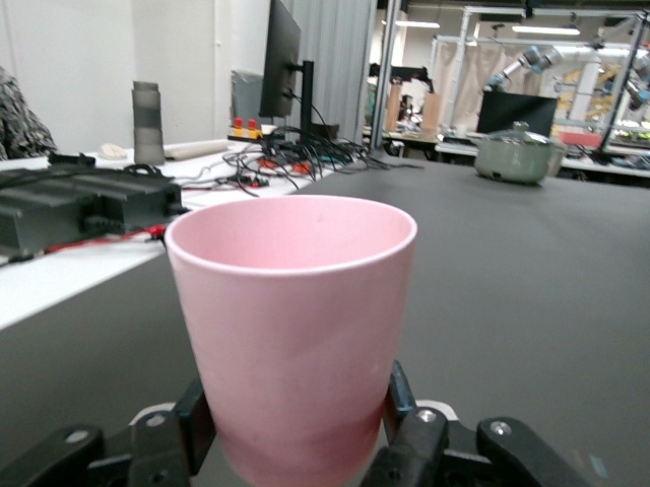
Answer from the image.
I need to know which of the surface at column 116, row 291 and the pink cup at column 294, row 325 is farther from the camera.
the surface at column 116, row 291

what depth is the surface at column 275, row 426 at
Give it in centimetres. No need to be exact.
11 cm

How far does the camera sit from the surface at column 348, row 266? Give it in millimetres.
86 mm

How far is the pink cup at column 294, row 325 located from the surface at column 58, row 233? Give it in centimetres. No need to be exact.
51 cm

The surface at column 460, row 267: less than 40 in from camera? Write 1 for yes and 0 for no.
1

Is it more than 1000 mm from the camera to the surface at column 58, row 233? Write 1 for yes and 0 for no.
0

